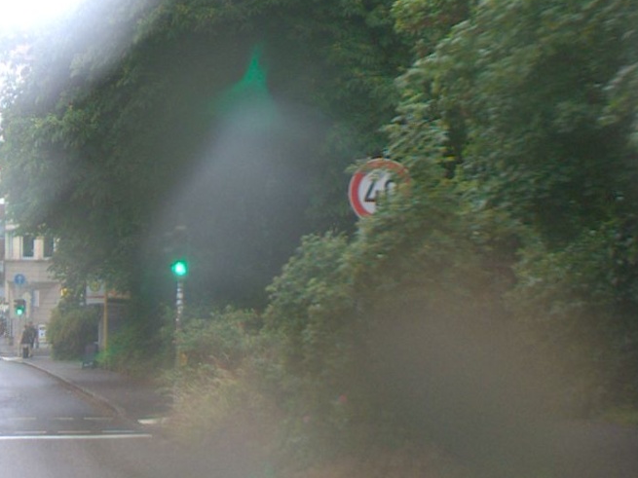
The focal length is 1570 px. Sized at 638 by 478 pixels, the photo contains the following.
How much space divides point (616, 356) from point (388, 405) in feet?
22.6

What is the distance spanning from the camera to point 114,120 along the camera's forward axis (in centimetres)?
3117

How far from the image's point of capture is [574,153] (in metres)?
13.2

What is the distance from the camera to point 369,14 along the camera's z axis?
103 ft

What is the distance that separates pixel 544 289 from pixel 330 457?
24.5 ft

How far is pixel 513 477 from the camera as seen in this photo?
11689 millimetres

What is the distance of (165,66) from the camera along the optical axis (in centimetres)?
2909

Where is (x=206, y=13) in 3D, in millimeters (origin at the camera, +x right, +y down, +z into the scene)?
(-1993, -3780, 27745)

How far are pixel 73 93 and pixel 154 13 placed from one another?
4001 mm

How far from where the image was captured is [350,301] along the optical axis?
11.7 meters

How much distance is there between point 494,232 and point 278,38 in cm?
1704

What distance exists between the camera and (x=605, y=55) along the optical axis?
41.6 ft

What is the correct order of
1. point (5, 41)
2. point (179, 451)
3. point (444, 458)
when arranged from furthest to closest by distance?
point (5, 41) → point (179, 451) → point (444, 458)

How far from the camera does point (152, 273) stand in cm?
4563

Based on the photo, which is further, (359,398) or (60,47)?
(60,47)

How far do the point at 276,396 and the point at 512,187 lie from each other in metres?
4.49

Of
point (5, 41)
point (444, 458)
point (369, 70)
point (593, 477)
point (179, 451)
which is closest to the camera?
point (444, 458)

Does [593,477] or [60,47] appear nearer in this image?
[593,477]

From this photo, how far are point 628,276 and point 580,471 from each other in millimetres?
6229

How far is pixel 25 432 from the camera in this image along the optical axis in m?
25.3

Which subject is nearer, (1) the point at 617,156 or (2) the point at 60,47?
(1) the point at 617,156

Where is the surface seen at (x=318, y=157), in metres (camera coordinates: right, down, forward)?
(-0.03, -1.44, 29.49)

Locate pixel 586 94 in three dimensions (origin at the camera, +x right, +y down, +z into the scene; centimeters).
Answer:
(211, -109, 1306)
